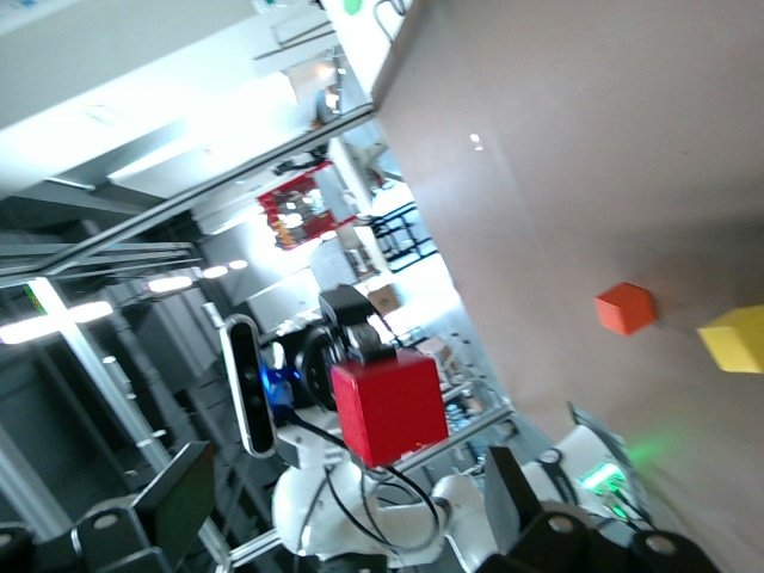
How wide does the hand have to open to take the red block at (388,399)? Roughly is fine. roughly 54 millimetres
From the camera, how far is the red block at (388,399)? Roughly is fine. roughly 218 millimetres
